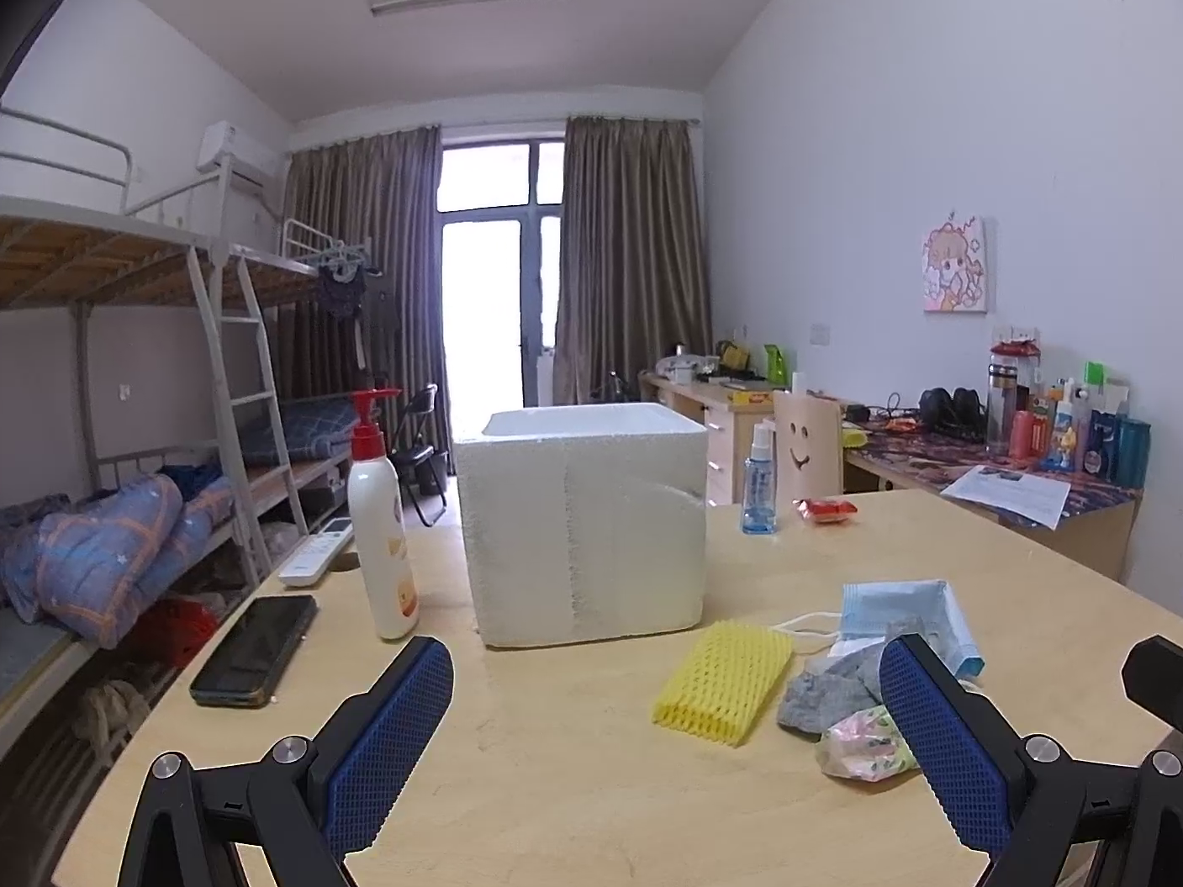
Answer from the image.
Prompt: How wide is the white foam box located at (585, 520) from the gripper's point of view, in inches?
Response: 6.9 inches.

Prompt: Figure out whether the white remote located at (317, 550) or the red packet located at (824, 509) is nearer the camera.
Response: The white remote.

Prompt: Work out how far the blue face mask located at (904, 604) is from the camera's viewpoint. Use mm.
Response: 366 millimetres.

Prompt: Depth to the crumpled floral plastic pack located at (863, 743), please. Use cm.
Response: 23.7 centimetres.

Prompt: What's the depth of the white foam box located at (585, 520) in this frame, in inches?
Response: 14.1 inches.

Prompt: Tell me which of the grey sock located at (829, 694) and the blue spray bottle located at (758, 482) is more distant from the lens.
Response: The blue spray bottle.

